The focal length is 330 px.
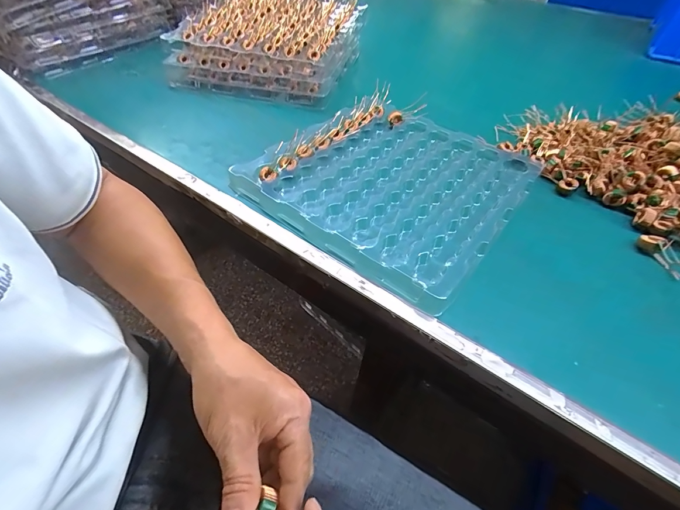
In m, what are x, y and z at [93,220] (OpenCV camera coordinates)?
(-0.230, -0.033, 0.308)

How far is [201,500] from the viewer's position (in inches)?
10.58

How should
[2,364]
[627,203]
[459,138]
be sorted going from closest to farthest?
[2,364], [627,203], [459,138]

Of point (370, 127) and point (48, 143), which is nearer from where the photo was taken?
point (48, 143)

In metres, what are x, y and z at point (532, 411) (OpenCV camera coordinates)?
(0.147, 0.119, 0.250)

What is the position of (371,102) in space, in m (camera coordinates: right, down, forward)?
(0.048, -0.234, 0.504)

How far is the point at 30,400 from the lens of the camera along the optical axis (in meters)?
0.19

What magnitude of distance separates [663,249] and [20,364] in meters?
0.55

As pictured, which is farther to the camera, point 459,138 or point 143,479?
point 459,138

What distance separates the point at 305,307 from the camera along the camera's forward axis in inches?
41.78

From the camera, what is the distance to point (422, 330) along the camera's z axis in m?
0.28

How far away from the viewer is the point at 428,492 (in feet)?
0.91

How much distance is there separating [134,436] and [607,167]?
22.55 inches

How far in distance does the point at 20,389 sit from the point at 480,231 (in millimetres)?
375

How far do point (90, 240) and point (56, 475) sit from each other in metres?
0.19

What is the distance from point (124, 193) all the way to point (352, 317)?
0.26 metres

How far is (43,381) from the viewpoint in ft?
0.66

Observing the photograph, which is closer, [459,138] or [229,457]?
[229,457]

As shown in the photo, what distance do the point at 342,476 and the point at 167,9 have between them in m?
0.89

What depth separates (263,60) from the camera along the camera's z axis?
0.54m

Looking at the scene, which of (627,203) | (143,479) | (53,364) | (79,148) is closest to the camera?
(53,364)

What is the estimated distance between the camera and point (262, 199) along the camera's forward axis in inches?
14.99

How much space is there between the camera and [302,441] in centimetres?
22.6
